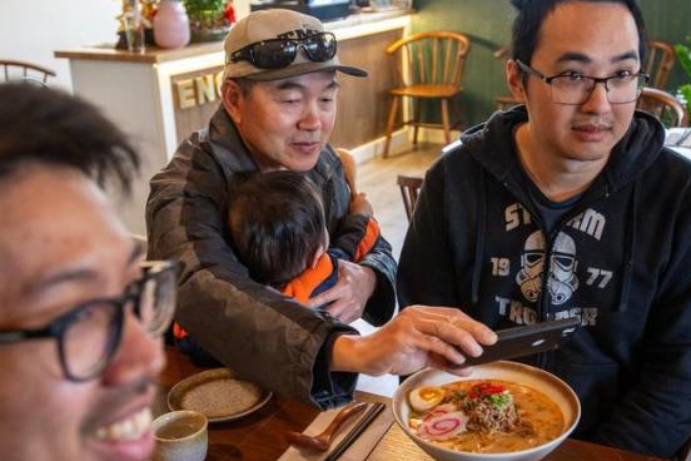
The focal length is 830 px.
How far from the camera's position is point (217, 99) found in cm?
480

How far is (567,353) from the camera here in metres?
1.66

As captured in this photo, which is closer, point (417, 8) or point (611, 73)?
point (611, 73)

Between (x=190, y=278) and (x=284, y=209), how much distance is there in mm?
239

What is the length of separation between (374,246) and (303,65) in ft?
1.56

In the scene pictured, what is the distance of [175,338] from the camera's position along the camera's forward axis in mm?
1755

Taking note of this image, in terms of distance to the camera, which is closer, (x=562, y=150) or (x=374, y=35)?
(x=562, y=150)

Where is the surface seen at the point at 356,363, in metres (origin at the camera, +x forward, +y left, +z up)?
(1.32, -0.02, -0.21)

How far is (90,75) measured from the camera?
4.55m

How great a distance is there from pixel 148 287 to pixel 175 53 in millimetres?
3821

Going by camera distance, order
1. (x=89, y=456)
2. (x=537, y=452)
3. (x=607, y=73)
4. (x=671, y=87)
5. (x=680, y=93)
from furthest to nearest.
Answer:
(x=671, y=87) → (x=680, y=93) → (x=607, y=73) → (x=537, y=452) → (x=89, y=456)

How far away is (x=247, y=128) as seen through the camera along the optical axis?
1.84 metres

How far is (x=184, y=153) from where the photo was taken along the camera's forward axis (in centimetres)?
180

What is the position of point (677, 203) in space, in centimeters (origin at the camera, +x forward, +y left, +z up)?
(160, -66, 5)

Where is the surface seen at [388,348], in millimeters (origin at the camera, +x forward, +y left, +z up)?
(1280, -68, -184)

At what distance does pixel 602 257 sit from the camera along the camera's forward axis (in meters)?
1.63

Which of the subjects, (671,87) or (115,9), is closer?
(671,87)

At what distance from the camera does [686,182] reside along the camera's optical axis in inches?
63.3

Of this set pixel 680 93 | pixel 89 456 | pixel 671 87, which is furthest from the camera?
pixel 671 87

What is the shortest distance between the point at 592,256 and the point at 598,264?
2cm

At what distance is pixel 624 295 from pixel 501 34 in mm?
5258

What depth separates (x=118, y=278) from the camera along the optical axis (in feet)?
2.33

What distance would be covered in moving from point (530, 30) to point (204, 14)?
133 inches
